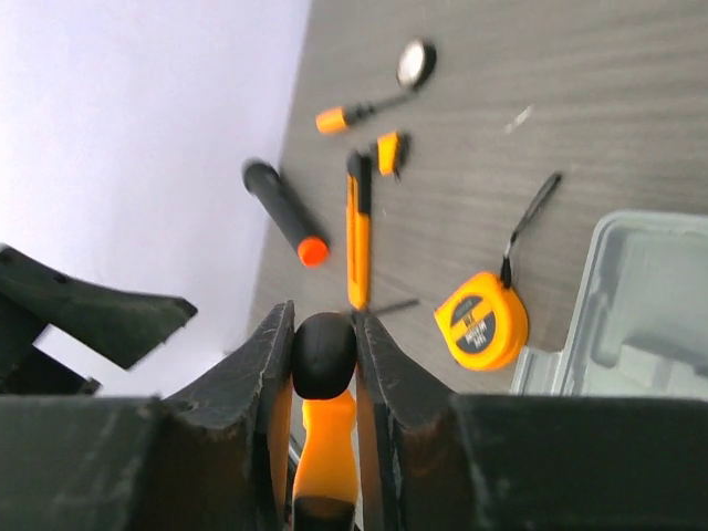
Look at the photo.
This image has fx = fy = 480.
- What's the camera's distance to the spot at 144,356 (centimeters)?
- ~27.1 cm
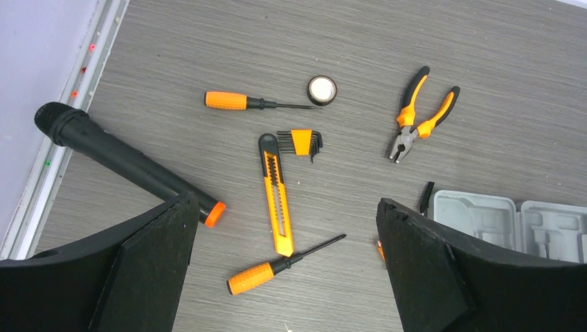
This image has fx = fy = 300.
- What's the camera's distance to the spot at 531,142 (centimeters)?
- ~45.9 cm
